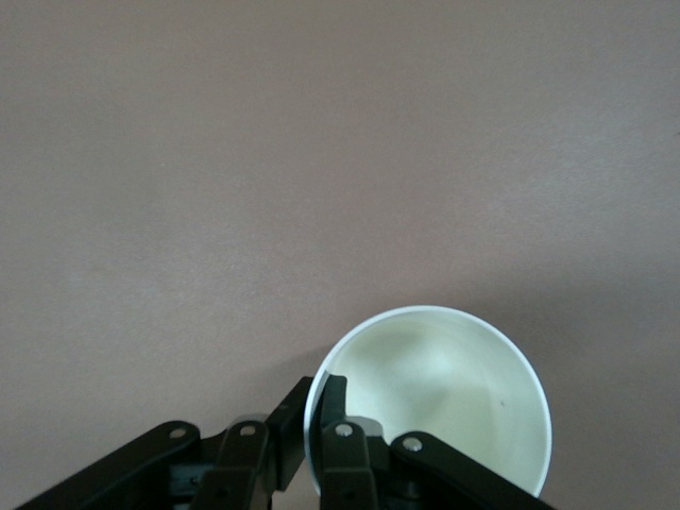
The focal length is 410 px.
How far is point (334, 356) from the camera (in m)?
0.14
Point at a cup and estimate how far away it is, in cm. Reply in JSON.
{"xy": [432, 371], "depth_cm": 19.4}
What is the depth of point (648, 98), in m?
0.22
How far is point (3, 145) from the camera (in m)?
0.24
